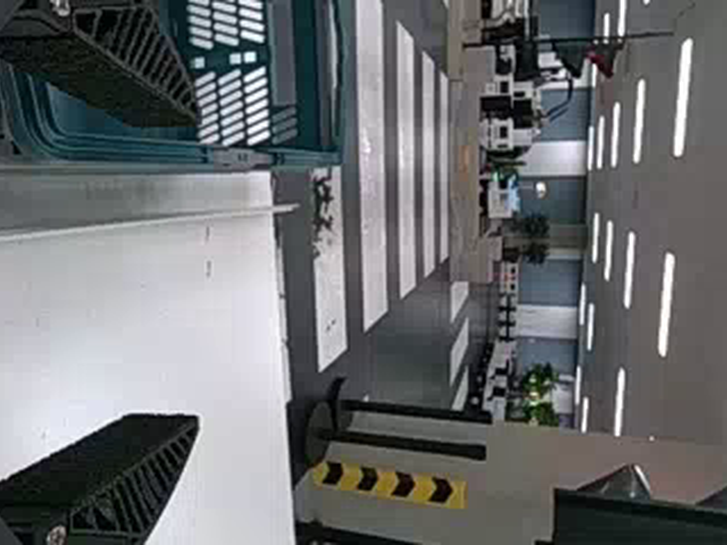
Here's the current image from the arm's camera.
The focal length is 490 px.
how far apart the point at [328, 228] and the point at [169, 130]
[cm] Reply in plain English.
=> A string stretched from the point at [328, 228] to the point at [169, 130] would measure 225.0 centimeters.
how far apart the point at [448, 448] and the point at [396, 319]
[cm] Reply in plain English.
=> A string stretched from the point at [448, 448] to the point at [396, 319] would measure 183.6 centimeters.
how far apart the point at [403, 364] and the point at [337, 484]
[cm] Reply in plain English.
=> A string stretched from the point at [403, 364] to the point at [337, 484] would measure 194.4 centimeters.
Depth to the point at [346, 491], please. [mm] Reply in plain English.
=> From the viewpoint of this photo, the point at [346, 491] is 2591 millimeters away.
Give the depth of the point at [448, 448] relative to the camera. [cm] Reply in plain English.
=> The range from the camera to the point at [448, 448] is 232.8 centimeters.
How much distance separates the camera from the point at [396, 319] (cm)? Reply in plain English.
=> In this image, the depth of the point at [396, 319] is roughly 410.3 centimeters.
